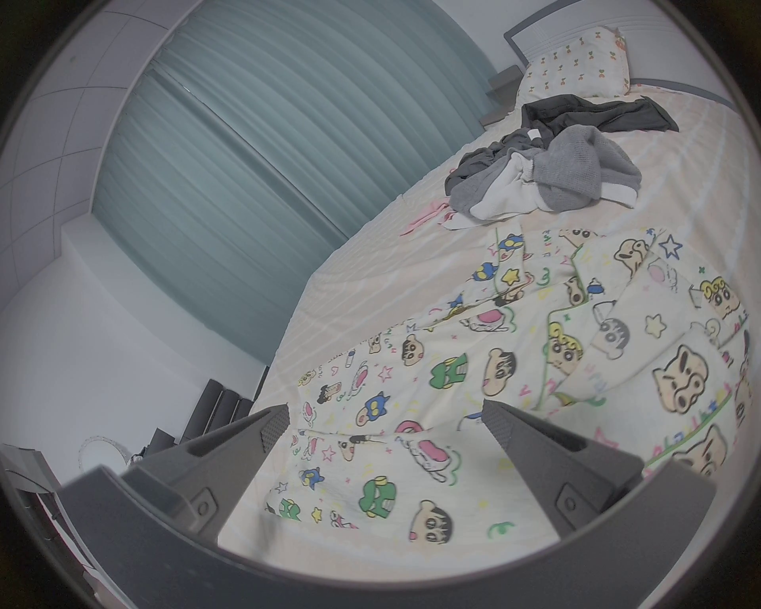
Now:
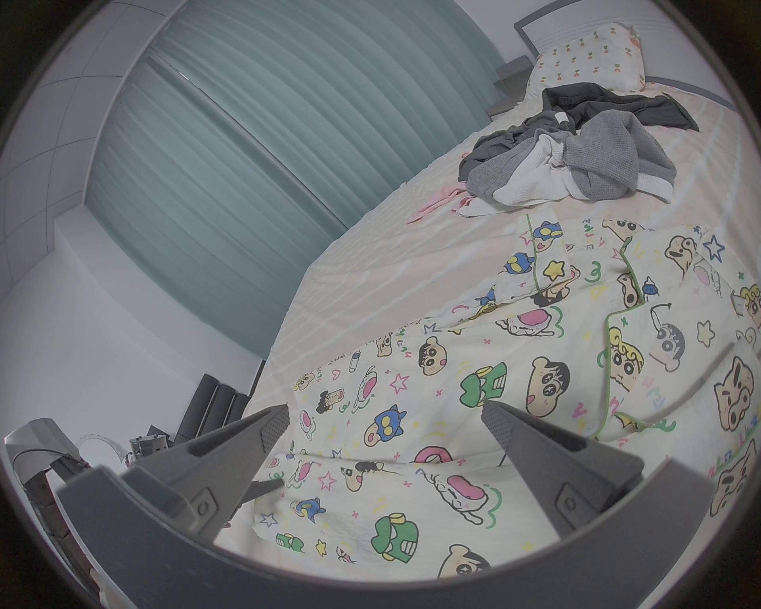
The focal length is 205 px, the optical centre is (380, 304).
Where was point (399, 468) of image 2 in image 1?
[383, 438]
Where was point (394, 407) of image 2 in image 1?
[380, 393]
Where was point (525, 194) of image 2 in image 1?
[498, 209]
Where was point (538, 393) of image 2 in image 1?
[491, 377]
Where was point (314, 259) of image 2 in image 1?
[315, 267]
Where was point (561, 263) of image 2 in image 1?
[516, 270]
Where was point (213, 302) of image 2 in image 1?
[218, 309]
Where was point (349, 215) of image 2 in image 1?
[349, 226]
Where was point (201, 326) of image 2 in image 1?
[206, 332]
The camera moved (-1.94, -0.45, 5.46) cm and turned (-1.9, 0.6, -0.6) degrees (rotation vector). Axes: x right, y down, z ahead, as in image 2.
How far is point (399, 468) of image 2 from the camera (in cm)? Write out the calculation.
In image 1: (383, 438)
Lens distortion: too large to triangulate
Estimated depth ≈ 16.0 cm
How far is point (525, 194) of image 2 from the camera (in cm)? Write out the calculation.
In image 1: (498, 209)
Lens distortion: too large to triangulate
Estimated depth ≈ 25.5 cm
